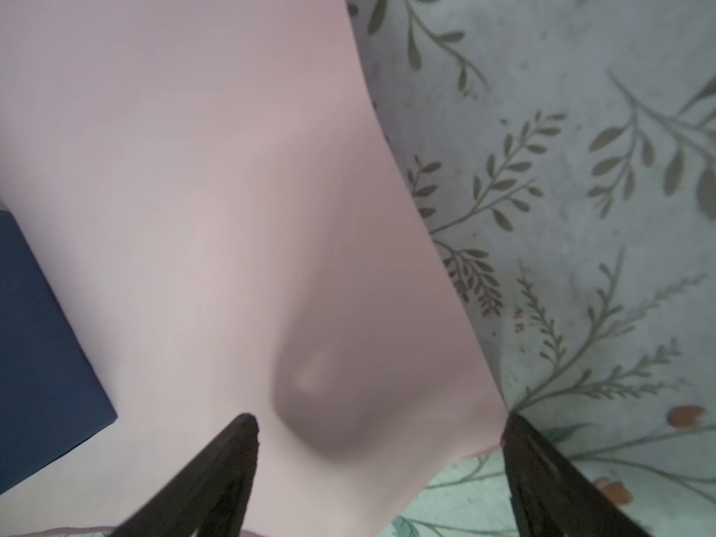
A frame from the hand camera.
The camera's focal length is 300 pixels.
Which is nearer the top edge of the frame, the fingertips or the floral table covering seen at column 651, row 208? The floral table covering seen at column 651, row 208.
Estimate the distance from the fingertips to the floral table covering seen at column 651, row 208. 94 millimetres.
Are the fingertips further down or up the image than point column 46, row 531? Up.
